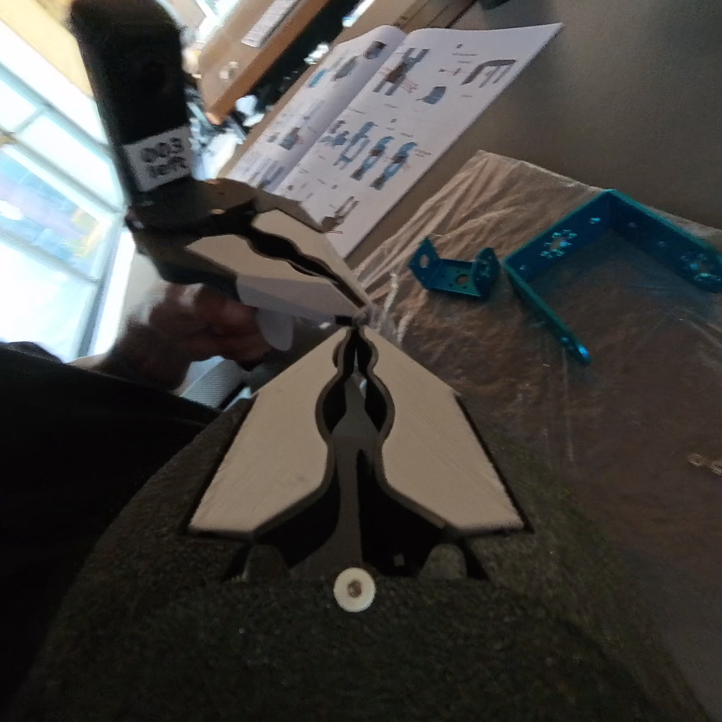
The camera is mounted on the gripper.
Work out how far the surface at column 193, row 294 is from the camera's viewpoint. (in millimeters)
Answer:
It's 220 millimeters away.
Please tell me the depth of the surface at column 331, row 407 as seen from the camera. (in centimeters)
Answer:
Estimated at 10.1 centimeters.
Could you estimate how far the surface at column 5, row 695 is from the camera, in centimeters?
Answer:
I'd estimate 14.4 centimeters.
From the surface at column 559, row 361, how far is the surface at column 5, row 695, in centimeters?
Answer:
roughly 28.0 centimeters
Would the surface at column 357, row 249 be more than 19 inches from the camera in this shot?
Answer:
no
